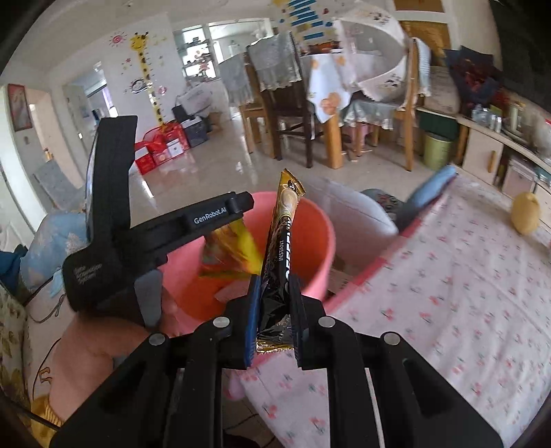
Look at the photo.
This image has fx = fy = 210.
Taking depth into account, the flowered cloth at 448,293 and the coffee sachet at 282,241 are 22.5 cm apart.
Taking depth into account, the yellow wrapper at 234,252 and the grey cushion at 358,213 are 23.0 cm apart.
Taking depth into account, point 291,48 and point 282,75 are 18.9 cm apart.
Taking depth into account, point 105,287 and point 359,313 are 22.6 cm apart.
